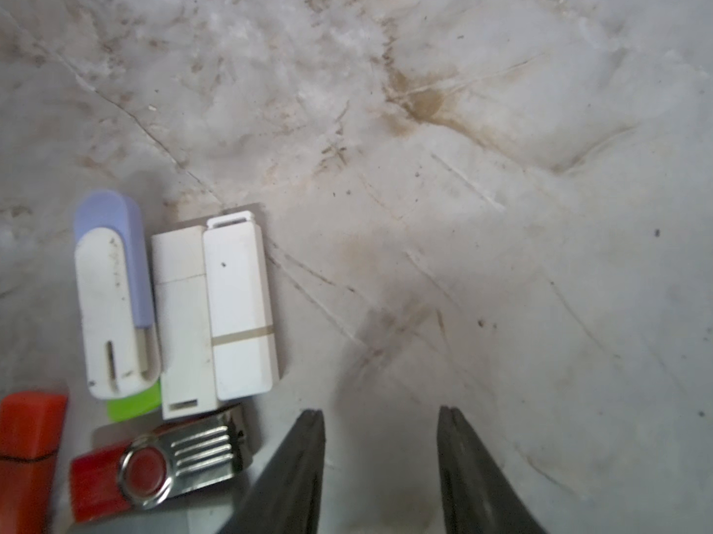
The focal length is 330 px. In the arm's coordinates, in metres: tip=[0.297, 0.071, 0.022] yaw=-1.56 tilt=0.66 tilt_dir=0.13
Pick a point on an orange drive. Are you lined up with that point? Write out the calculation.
Orange drive: pixel (20, 454)
Where the gripper would land if it went straight down: (387, 413)
Offset right in the image ≈ -0.117 m
Offset up in the image ≈ -0.014 m
Image right, in the arm's axes = (cos(yaw), sin(yaw)) = (cos(-1.56), sin(-1.56)) = (0.011, -1.000)
Image up, in the arm's axes = (-sin(yaw), cos(yaw)) = (1.000, 0.011)
Move = offset right · image right + offset up · image up = -0.117 · (0.011, -1.000) + (-0.014) · (1.000, 0.011) = (-0.015, 0.117) m
Goal = tip + move = (0.297, 0.071) + (-0.015, 0.117) = (0.282, 0.188) m
Length of the move = √((-0.015)² + 0.117²) = 0.118 m
Lined up (within 0.02 m)? 0.118 ≥ 0.02, so no
